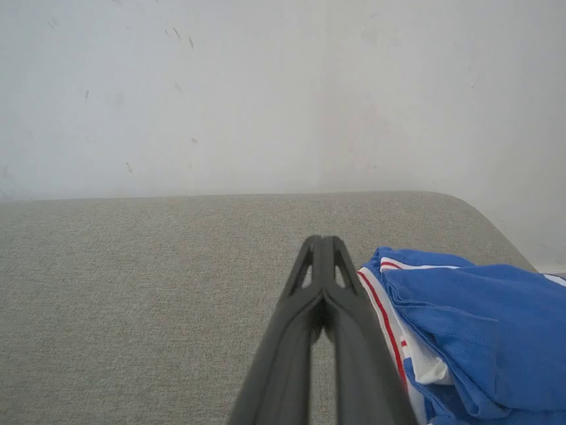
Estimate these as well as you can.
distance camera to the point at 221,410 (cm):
22.2
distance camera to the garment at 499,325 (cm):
22.4
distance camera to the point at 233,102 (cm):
54.2
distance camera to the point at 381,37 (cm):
47.3
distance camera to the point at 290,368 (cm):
6.4
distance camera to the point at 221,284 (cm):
31.4
